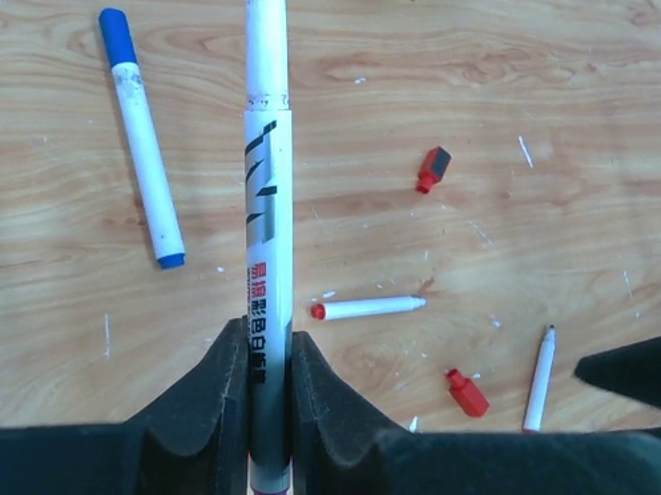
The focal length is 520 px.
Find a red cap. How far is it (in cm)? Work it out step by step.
Location: (466, 391)
Edge pixels: (449, 370), (482, 414)
Span in the image = sqrt((482 - 449)^2 + (414 - 370)^2) = 55 px
Physical span ≈ 3.6 cm
Distance = focal length * physical span / span in the image = 520 * 3.6 / 55 = 34.0 cm
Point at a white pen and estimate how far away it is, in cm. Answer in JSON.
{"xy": [267, 119], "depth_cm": 10.3}
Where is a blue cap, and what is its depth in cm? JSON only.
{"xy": [113, 20], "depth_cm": 27.8}
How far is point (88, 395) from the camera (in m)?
0.257
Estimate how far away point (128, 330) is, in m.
0.269
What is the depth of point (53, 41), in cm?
27.8
